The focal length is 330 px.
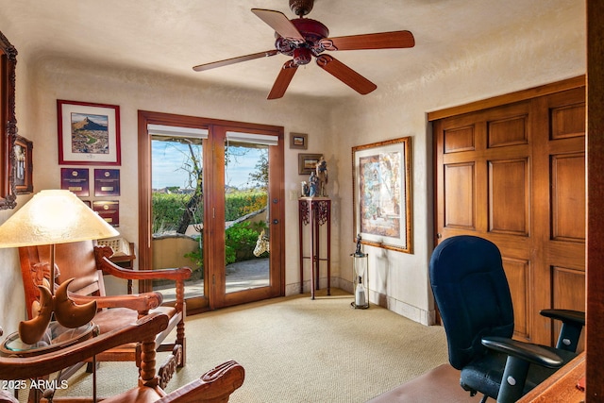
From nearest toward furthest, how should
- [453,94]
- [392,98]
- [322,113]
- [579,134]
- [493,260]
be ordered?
1. [493,260]
2. [579,134]
3. [453,94]
4. [392,98]
5. [322,113]

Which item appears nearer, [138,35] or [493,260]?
[493,260]

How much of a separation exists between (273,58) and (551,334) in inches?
121

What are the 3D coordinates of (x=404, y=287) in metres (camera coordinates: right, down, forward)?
(1.07, 0.90, 3.46)

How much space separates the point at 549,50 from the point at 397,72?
117cm

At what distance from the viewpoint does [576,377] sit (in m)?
0.90

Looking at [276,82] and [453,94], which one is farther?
[453,94]

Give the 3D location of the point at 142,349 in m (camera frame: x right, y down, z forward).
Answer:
(-0.67, 0.62, 1.38)

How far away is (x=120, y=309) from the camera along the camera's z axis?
239 centimetres

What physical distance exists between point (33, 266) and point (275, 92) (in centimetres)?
200

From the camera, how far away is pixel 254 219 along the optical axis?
398 centimetres

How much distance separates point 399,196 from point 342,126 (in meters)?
1.32

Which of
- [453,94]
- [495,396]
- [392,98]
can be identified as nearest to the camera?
[495,396]

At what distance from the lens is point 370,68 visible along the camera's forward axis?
9.98 feet

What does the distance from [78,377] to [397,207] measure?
10.1ft

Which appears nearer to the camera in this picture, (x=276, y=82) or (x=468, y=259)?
(x=468, y=259)

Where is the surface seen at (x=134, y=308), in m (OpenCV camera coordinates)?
(-1.02, 0.65, 2.01)

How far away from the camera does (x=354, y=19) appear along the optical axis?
7.05ft

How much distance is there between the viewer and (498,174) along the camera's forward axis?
8.93ft

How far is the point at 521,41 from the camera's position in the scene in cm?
243

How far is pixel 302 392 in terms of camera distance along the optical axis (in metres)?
2.14

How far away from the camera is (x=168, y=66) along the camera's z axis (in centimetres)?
298

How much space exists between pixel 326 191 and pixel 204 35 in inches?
97.2
